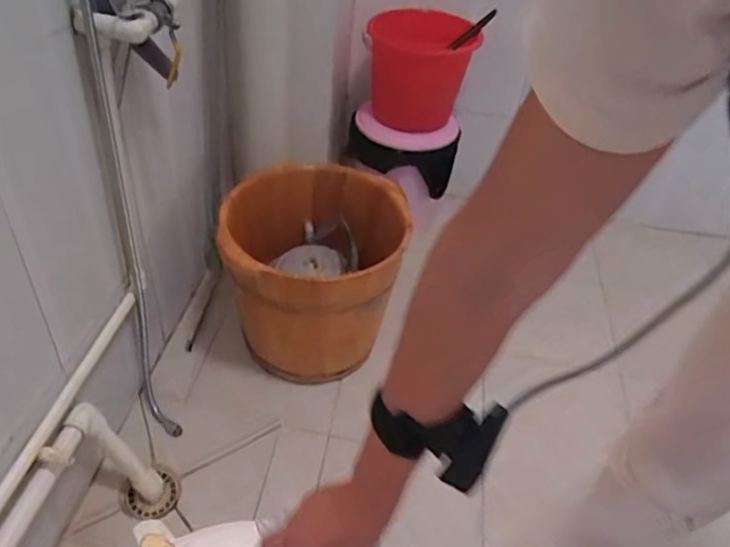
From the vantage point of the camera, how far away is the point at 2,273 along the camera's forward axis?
2.660 ft

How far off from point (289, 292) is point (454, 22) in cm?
91.4

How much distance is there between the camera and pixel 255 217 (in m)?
1.172

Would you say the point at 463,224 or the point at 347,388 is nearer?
the point at 463,224

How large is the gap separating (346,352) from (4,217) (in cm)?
67.3

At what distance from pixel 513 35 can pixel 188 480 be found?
1.178 metres

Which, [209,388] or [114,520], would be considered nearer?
[114,520]

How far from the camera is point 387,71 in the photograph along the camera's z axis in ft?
4.486

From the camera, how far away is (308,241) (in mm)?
1269

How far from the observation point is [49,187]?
85.4cm

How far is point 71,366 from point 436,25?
3.737 feet

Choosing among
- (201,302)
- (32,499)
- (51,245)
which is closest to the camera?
(32,499)

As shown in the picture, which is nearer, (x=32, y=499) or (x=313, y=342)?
(x=32, y=499)

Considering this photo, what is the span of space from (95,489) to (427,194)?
3.215ft

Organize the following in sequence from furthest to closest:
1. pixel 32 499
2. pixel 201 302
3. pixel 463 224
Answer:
pixel 201 302 → pixel 32 499 → pixel 463 224

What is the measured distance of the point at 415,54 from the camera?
1.341 meters

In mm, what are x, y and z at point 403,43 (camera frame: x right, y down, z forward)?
(89, -541, 1400)

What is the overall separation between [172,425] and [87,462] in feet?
0.514

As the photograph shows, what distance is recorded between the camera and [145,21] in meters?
0.728

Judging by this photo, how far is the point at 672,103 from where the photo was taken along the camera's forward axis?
10.80 inches

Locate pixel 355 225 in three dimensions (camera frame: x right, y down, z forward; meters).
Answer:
(-0.023, -0.104, 1.281)

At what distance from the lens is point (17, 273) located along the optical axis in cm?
83.1

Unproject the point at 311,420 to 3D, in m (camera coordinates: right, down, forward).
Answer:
(-0.107, 0.287, 1.156)
